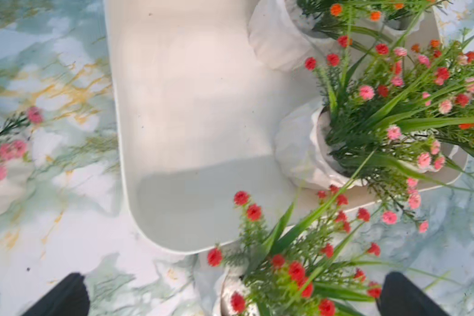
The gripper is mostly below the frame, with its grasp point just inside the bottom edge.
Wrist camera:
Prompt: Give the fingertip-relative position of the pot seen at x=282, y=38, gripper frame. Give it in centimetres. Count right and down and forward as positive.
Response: [5.5, -1.5, 24.7]

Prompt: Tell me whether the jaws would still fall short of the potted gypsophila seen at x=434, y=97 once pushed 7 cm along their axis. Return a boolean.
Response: True

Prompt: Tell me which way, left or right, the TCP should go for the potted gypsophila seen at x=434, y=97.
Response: right

